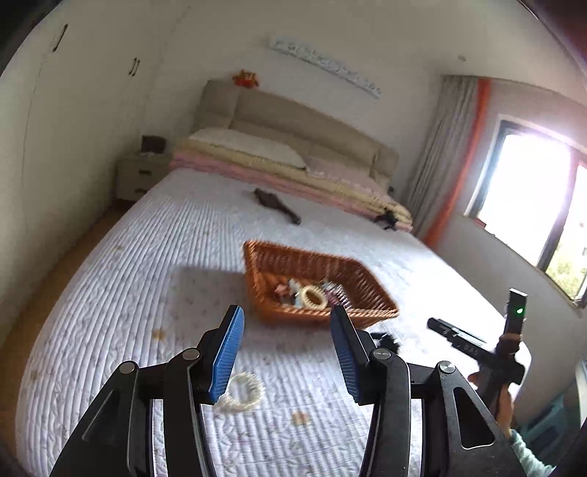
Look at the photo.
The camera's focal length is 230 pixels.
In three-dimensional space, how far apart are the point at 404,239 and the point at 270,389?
138.8 centimeters
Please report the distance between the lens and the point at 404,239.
135.9 centimeters
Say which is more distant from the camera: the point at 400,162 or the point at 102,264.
the point at 400,162
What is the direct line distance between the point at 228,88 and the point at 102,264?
163.8 centimeters
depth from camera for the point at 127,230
40.7 centimeters
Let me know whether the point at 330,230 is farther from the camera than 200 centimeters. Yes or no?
no
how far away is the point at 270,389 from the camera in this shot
24.2 centimeters
